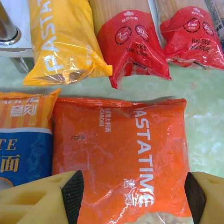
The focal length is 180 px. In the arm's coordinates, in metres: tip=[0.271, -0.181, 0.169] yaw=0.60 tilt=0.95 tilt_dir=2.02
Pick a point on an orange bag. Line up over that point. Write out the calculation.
Orange bag: at (124, 154)
Spot straight below the gripper: (114, 181)
Error right in the picture ≈ 0.009 m
Error up in the picture ≈ 0.028 m
Picture right, in the arm's axes = (cos(yaw), sin(yaw)) = (cos(0.60), sin(0.60)) = (0.825, 0.565)
Picture up, in the arm's axes = (-sin(yaw), cos(yaw)) = (-0.565, 0.825)
Move = error right × picture right + error up × picture up = 0.009 × (0.825, 0.565) + 0.028 × (-0.565, 0.825) = (-0.008, 0.028) m
New position = tip + move = (0.271, -0.181) + (-0.008, 0.028) = (0.263, -0.153) m
Distance to move = √((-0.008)² + 0.028²) = 0.029 m
Lined up before the move (within 0.02 m)? 0.029 ≥ 0.02, so no
